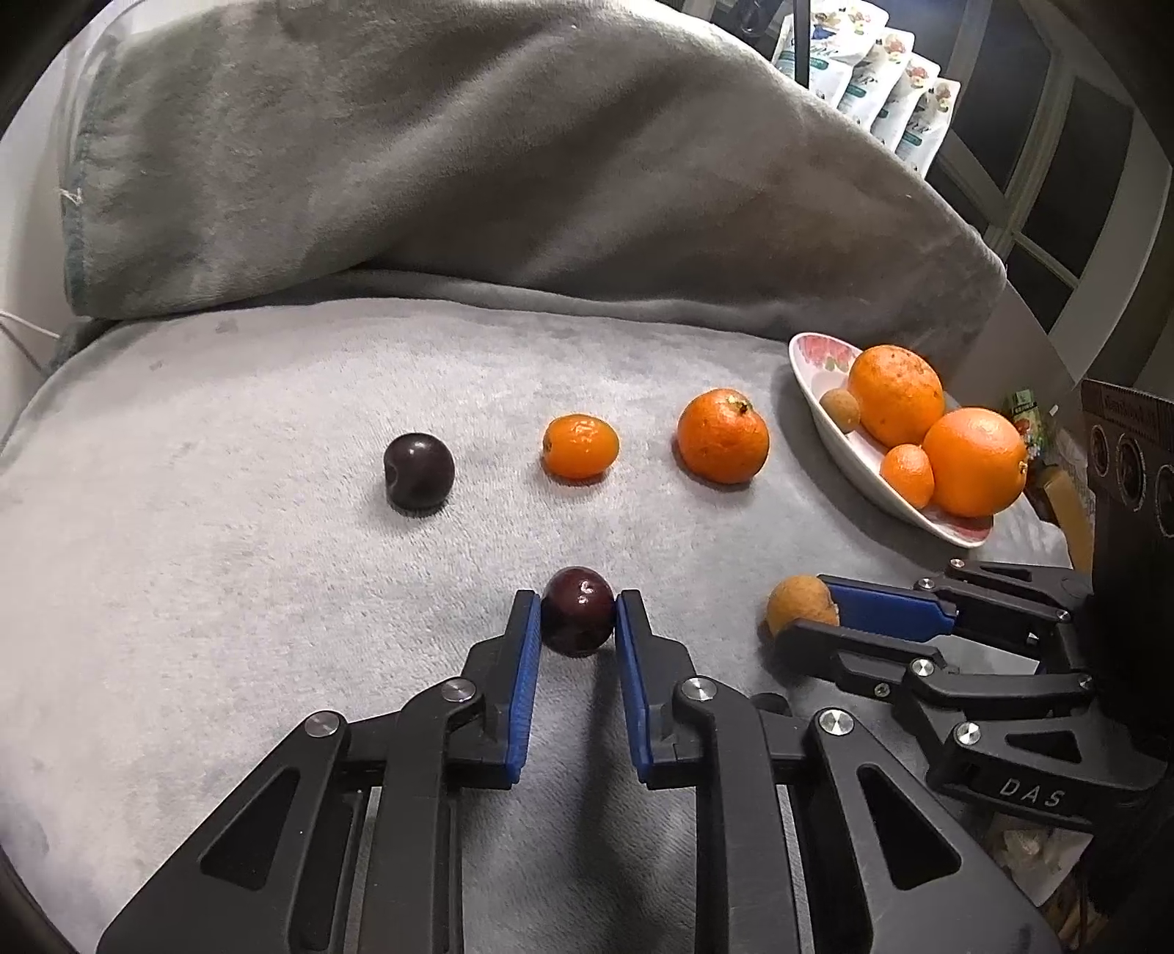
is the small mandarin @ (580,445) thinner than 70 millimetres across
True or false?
true
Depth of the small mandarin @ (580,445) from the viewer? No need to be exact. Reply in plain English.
The small mandarin @ (580,445) has a depth from the camera of 159 millimetres.
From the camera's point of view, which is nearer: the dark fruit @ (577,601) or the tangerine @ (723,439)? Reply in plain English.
For the dark fruit @ (577,601) versus the tangerine @ (723,439), closer to the camera is the dark fruit.
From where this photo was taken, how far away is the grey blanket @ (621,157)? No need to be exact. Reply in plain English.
Along the camera's viewing axis, the grey blanket @ (621,157) is 204 millimetres out.
